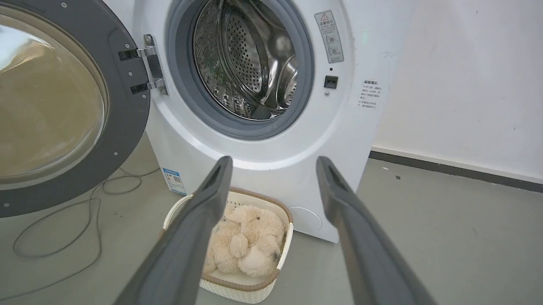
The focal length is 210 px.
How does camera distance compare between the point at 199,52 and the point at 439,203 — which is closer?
the point at 199,52

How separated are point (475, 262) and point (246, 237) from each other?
0.671 m

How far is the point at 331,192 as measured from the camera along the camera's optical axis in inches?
3.39

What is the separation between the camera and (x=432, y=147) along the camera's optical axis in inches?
32.83

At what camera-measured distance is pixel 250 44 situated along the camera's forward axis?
764 mm

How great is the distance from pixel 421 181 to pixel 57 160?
3.739 feet

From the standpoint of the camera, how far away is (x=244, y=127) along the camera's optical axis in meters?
0.527

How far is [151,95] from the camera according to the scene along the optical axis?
526 millimetres

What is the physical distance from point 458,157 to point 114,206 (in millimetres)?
1355

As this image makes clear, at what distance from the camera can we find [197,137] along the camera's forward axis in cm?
57.5

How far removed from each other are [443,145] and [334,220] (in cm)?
99.5

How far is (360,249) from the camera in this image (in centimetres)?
6.5

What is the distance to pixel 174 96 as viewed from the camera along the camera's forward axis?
1.723 feet

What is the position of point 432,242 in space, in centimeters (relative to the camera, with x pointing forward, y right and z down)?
(62.8, 50.6, 28.3)

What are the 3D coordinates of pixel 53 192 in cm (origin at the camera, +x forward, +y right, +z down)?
(41.4, -45.9, 8.7)

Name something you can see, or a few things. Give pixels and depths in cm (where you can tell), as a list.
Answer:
- door [127, 118]: 47.0 cm
- cable [55, 237]

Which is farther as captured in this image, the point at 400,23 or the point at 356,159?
the point at 356,159

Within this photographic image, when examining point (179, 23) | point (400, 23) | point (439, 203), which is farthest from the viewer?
point (439, 203)
